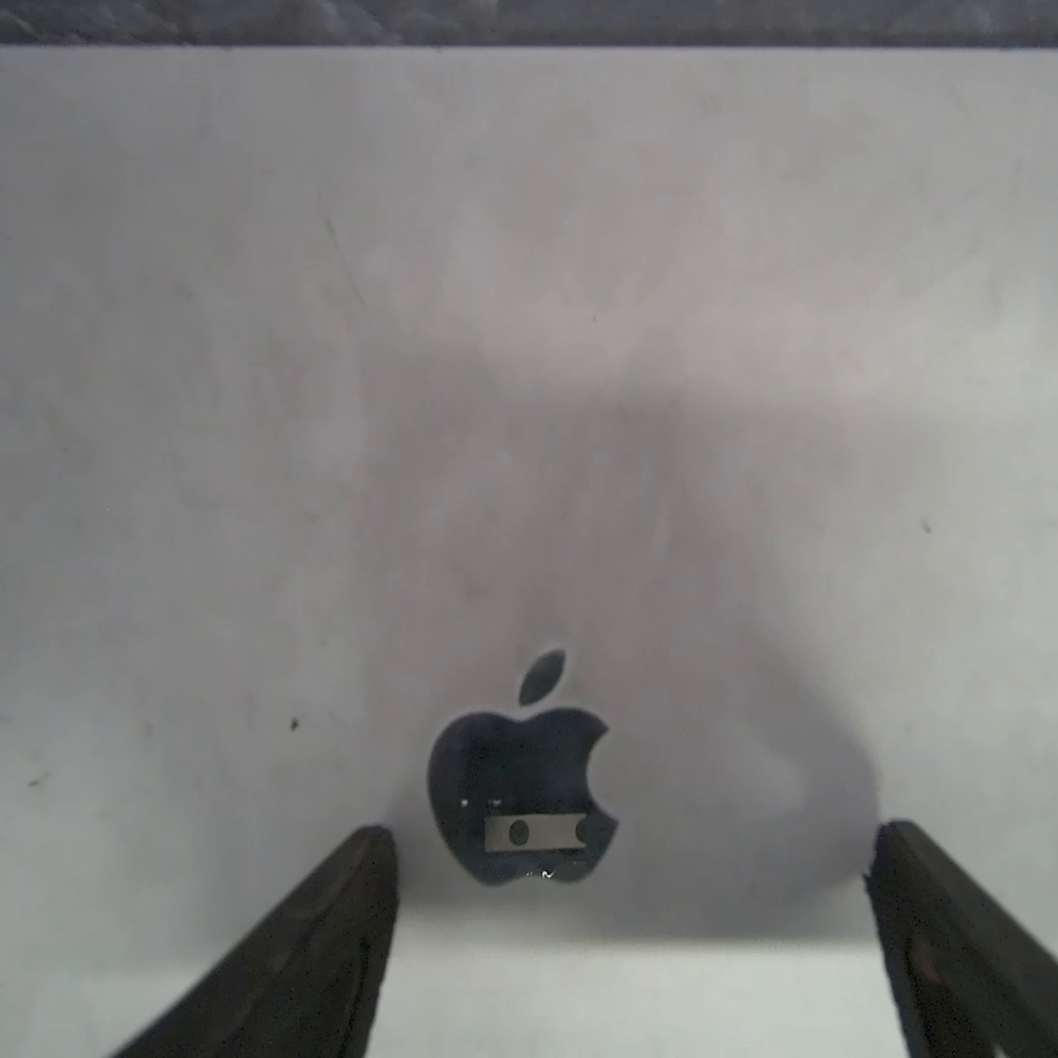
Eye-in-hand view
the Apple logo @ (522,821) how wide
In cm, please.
2.6
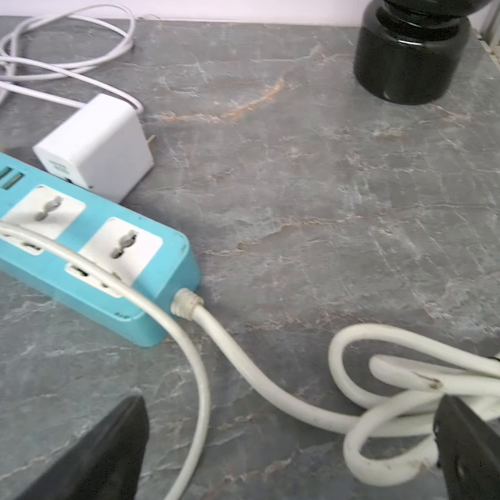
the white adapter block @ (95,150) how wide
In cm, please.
5.2
